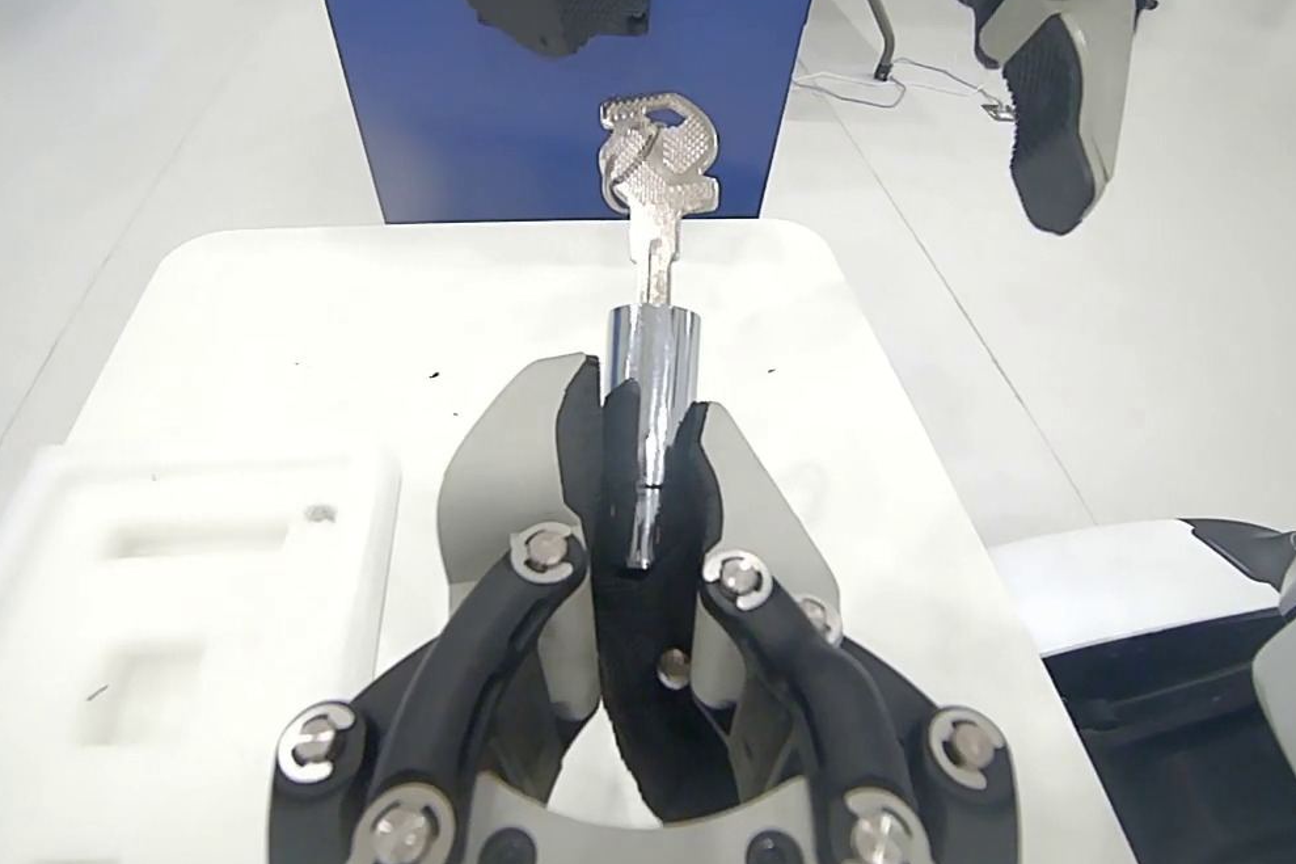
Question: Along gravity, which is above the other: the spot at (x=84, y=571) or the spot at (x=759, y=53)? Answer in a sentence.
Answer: The spot at (x=759, y=53) is higher.

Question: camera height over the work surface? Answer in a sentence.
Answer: It's 34.8 cm up.

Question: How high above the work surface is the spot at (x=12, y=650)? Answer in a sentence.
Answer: It's 2.8 cm up.

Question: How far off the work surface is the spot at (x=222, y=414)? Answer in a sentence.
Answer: It's 0.0 cm up.

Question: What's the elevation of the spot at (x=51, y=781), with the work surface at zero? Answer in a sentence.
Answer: It's 2.7 cm up.

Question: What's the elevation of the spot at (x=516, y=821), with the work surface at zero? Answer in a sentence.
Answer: It's 27.3 cm up.

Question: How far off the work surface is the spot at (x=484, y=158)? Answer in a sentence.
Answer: Its height is 2.9 cm.

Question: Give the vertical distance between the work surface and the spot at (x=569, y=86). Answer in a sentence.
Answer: It's 10.3 cm up.

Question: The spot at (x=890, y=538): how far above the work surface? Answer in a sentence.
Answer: Its height is 0.0 cm.

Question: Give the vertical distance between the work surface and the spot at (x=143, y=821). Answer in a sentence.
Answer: It's 2.8 cm up.

